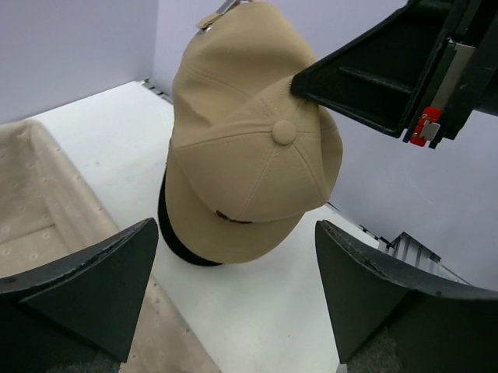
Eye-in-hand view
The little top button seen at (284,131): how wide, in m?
0.016 m
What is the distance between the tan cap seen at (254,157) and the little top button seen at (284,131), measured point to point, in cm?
2.8 cm
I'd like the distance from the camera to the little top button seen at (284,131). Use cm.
20.8 cm
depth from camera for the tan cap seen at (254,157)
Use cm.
21.9 cm
